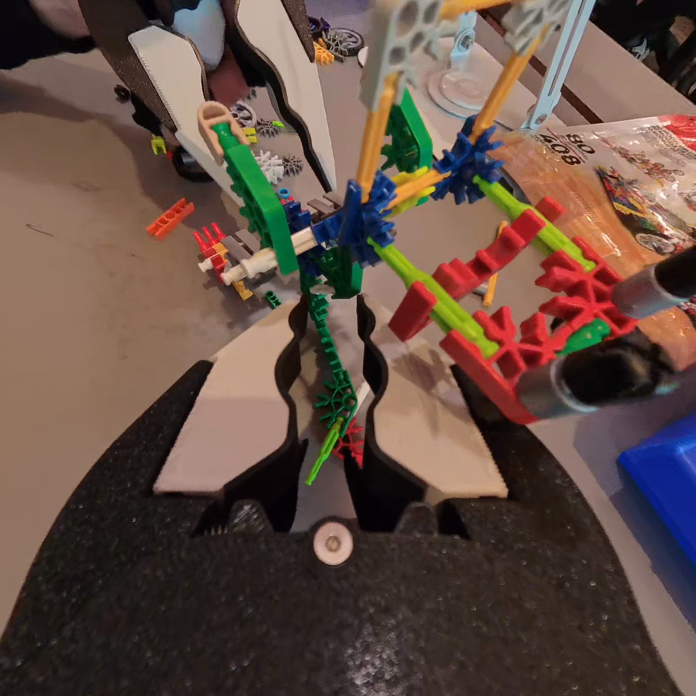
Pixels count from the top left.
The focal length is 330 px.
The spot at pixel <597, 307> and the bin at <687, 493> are 151mm apart.
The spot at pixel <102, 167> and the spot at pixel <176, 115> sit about 140mm from each other.
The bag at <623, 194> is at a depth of 304mm.
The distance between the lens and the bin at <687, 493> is 163mm.
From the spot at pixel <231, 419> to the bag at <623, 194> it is 391mm.
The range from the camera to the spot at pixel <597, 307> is 78mm.
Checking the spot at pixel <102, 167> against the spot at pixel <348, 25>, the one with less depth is the spot at pixel <102, 167>.
